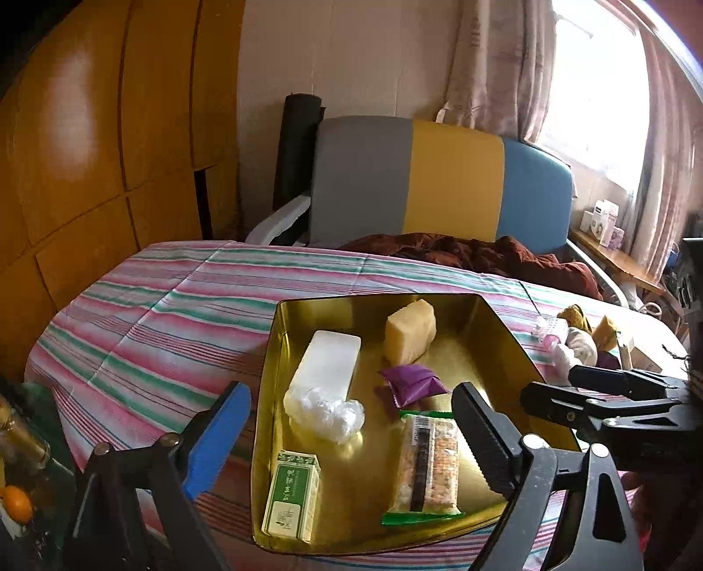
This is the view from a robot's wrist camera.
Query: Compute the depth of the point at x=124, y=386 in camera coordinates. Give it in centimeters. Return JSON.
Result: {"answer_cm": 23.1}
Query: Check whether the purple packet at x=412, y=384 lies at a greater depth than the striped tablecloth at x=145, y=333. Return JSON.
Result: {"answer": false}
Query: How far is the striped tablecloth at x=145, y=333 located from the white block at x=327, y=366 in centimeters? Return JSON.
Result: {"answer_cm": 28.2}
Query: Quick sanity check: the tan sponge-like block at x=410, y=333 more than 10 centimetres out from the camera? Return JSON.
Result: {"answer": true}
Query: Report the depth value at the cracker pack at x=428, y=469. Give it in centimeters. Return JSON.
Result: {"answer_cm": 17.7}
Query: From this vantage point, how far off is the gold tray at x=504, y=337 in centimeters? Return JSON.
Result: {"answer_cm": 27.7}
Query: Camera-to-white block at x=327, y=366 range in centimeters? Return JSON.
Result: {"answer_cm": 27.0}
